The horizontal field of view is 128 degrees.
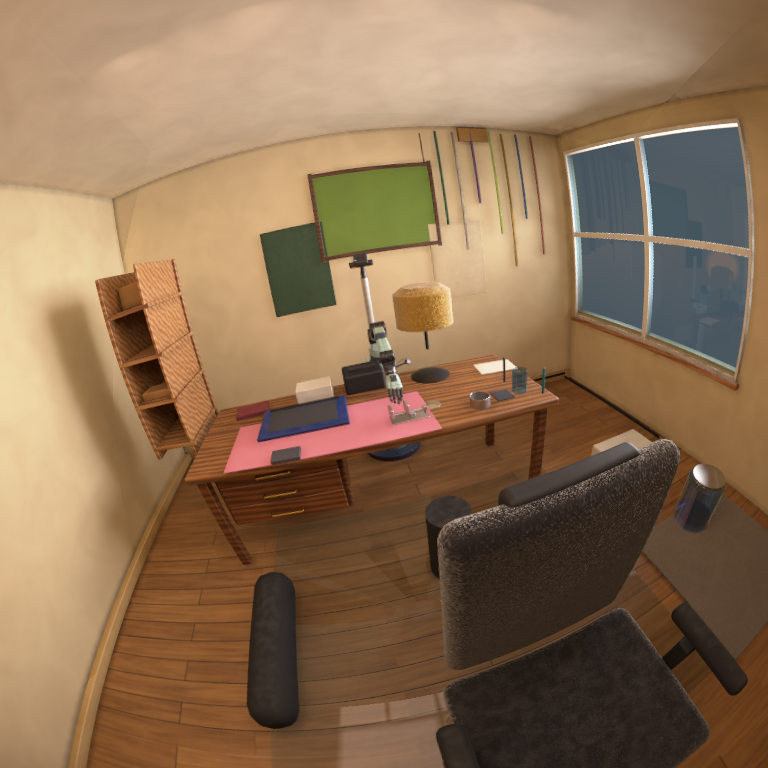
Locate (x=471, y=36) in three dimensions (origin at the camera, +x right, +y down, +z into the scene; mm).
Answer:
(413, -1639, 994)

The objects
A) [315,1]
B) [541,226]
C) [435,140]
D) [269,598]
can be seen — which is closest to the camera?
[315,1]

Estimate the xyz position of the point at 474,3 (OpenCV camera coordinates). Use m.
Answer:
(0.360, -1.515, 0.727)

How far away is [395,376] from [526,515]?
1.30 metres

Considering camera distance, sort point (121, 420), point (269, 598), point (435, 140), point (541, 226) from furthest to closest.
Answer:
point (541, 226)
point (435, 140)
point (121, 420)
point (269, 598)

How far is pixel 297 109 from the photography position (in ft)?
5.57

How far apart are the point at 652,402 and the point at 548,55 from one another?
2.72m

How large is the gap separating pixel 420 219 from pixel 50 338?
2.94 meters

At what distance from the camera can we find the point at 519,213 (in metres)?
2.83

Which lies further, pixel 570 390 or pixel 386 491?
pixel 570 390

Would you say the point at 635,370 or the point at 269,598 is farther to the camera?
the point at 635,370

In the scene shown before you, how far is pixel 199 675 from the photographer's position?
1.12 meters

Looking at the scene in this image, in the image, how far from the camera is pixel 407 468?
2605 millimetres

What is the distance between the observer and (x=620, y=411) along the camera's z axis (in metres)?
2.62

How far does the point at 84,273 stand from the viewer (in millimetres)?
1786

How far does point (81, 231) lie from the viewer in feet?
5.61

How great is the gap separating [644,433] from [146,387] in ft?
12.44

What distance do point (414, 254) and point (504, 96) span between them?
5.055 ft

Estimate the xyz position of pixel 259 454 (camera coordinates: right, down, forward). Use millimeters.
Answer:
(-633, 358, 1651)

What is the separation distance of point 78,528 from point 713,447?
4329 mm

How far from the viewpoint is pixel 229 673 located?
1154 mm

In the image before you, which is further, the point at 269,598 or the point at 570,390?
the point at 570,390

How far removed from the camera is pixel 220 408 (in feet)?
9.90
